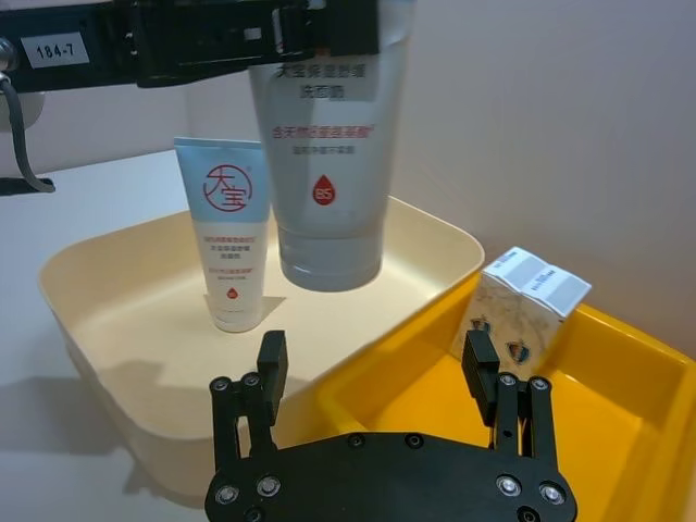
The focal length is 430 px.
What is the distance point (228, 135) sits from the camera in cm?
68.6

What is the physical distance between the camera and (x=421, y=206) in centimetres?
48.1

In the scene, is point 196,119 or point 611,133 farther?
point 196,119

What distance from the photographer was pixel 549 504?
0.105 metres

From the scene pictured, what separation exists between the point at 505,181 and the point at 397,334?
0.624ft

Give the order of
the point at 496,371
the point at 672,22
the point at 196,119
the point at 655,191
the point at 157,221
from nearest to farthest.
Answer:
1. the point at 496,371
2. the point at 672,22
3. the point at 655,191
4. the point at 157,221
5. the point at 196,119

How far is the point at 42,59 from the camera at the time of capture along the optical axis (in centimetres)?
14.4

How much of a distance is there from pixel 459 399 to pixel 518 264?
0.403ft

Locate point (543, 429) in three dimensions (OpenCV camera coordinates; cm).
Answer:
(6.1, 5.3, 13.4)

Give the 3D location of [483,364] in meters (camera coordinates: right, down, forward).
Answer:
(0.048, 0.038, 0.154)

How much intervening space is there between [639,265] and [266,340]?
323 millimetres

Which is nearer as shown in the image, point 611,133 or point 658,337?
point 611,133

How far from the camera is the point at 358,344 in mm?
407

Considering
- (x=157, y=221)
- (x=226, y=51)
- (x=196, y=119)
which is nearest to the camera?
(x=226, y=51)

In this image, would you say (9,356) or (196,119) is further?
(196,119)

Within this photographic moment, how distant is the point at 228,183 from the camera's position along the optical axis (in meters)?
0.333

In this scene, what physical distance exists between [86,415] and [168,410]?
58 mm

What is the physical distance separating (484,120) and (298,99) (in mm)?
292

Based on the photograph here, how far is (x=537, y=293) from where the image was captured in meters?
0.319

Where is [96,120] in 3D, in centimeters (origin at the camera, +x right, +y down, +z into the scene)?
(-39.2, -21.7, 65.3)

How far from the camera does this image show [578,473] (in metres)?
0.312

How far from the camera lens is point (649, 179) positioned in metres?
0.319

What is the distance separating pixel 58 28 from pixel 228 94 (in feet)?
1.785
